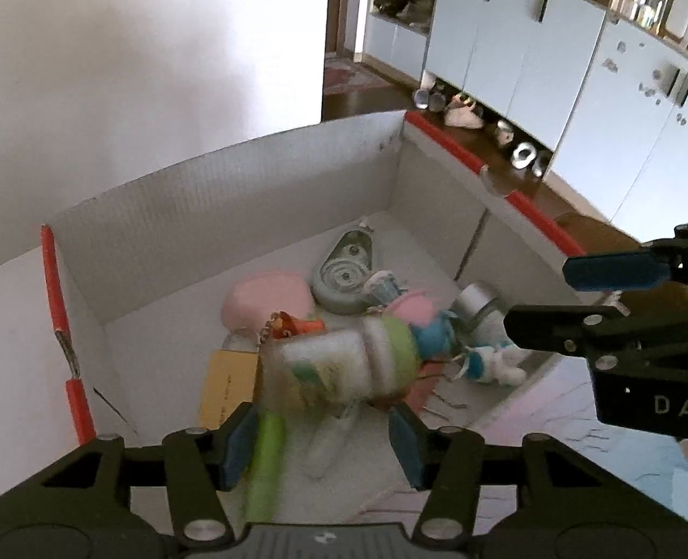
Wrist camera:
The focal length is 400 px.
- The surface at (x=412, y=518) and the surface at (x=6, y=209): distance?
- about 109.8 centimetres
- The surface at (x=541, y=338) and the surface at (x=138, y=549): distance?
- about 15.3 centimetres
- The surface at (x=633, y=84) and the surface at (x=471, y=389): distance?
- about 168.5 centimetres
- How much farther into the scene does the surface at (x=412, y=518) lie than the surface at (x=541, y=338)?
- about 6.0 centimetres
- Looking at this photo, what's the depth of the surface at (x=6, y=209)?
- about 75.0 centimetres
